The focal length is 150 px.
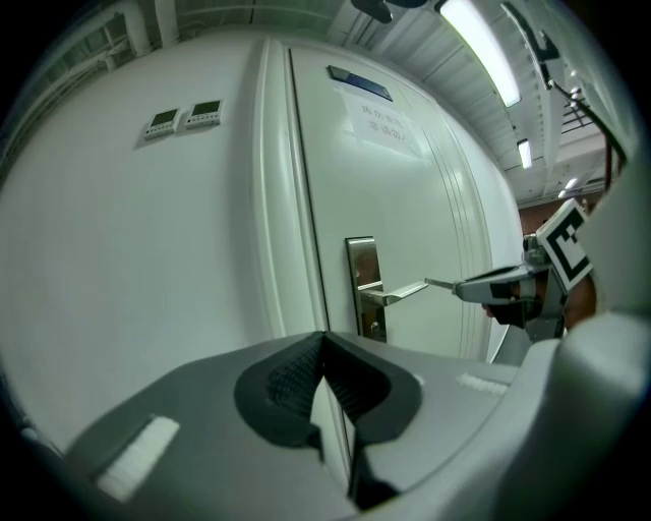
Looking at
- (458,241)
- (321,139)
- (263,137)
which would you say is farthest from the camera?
(458,241)

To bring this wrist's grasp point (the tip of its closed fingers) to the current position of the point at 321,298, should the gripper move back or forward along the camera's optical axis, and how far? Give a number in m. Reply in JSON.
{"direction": "forward", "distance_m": 0.172}

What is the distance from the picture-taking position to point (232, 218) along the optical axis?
0.236 metres

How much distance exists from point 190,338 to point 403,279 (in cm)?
45.8

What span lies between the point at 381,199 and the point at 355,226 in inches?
4.32

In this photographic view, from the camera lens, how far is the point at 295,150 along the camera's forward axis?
0.913 ft

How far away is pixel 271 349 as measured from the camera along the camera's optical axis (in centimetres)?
7.7

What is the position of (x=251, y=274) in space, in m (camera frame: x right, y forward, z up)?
(-0.121, 0.243, -0.023)

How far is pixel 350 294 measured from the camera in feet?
0.978

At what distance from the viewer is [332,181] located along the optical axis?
300 millimetres

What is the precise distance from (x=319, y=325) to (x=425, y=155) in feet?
2.195

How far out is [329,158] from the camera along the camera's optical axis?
30.1 centimetres

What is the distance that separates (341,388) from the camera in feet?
0.273

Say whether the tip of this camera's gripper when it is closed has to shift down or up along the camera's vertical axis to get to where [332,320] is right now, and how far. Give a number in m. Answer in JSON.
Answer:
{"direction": "down", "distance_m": 0.061}

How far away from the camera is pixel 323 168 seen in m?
0.296

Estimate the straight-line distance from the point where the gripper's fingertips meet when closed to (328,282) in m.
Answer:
0.174

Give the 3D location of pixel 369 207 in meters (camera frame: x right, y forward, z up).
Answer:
(0.103, 0.328, 0.121)

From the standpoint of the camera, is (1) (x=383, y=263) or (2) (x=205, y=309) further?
(1) (x=383, y=263)

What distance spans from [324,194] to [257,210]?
0.443 ft

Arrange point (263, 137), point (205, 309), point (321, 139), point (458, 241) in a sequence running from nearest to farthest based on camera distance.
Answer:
point (205, 309) → point (263, 137) → point (321, 139) → point (458, 241)

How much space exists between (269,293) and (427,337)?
0.461 m

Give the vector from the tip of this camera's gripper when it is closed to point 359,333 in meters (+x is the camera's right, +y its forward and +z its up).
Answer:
(0.066, 0.188, -0.098)

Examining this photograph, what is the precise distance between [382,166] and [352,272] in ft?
0.972

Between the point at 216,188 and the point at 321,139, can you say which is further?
the point at 321,139

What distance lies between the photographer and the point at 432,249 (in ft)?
1.328

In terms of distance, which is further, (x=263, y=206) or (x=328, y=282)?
(x=328, y=282)

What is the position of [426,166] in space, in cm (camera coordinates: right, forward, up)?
(36.6, 43.7, 33.7)
